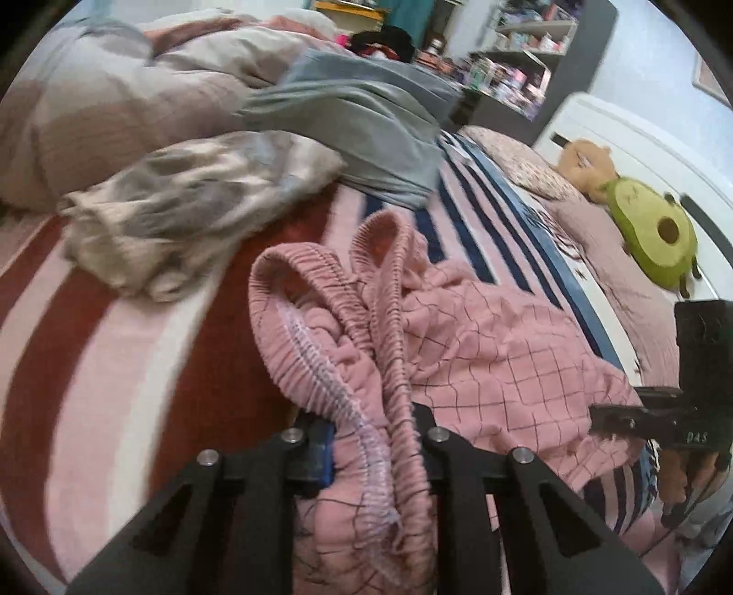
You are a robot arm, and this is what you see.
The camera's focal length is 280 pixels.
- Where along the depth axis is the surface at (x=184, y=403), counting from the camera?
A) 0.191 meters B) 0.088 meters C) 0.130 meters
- C
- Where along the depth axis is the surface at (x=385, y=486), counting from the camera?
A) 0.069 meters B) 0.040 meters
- A
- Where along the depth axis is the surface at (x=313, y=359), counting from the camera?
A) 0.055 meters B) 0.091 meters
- B
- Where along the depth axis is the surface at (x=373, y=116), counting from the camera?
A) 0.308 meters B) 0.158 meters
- A
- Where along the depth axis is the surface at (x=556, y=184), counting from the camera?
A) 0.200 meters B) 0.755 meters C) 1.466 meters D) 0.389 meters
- B
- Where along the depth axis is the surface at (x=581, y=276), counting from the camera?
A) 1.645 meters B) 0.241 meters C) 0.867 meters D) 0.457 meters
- D
